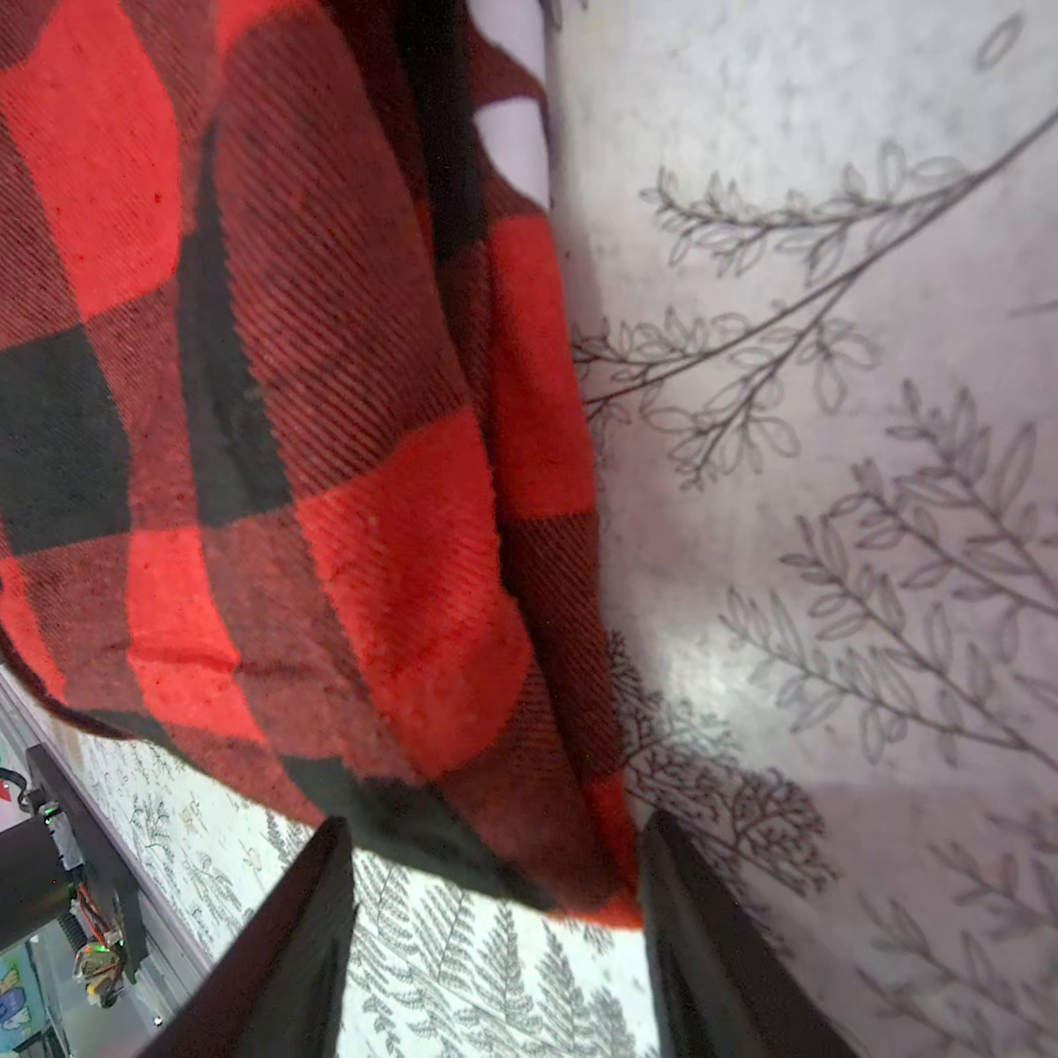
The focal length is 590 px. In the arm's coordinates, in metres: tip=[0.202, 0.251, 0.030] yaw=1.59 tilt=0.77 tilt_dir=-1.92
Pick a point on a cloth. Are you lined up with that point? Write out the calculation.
Cloth: at (270, 443)
Spot straight below the gripper: (492, 855)
Error right in the image ≈ -0.015 m
Error up in the image ≈ 0.062 m
Image right, in the arm's axes = (cos(yaw), sin(yaw)) = (cos(1.59), sin(1.59)) = (-0.019, 1.000)
Image up, in the arm's axes = (-sin(yaw), cos(yaw)) = (-1.000, -0.019)
Move = error right × image right + error up × image up = -0.015 × (-0.019, 1.000) + 0.062 × (-1.000, -0.019) = (-0.062, -0.016) m
New position = tip + move = (0.202, 0.251) + (-0.062, -0.016) = (0.140, 0.235) m
Distance to move = √((-0.062)² + (-0.016)²) = 0.064 m
Lined up (within 0.02 m)? 0.064 ≥ 0.02, so no
